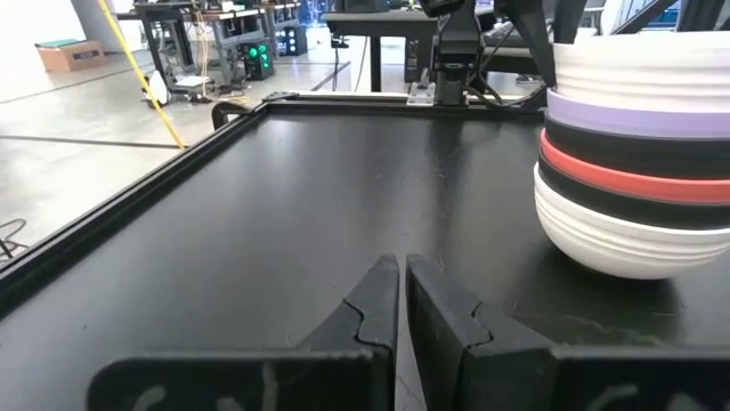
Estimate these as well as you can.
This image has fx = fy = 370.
Q1. distance camera the lavender bowl seen at 639,118
Reply in plain English.
A1. That's 0.22 meters.

Q2. When you look at this picture and think about how far things are from the camera, which would you say is nearer, the spot at 319,212 or the spot at 465,178? Reply in plain English.
A2. That would be the spot at 319,212.

Q3. depth from camera for the spot at 194,49
Reply in plain English.
A3. It's 4.57 meters away.

Q4. Is it the case that the spot at 153,75 is closer to the camera than the spot at 91,74?
A4. yes

Q5. what depth is the spot at 309,159 at
Reply in plain English.
A5. About 0.54 meters.

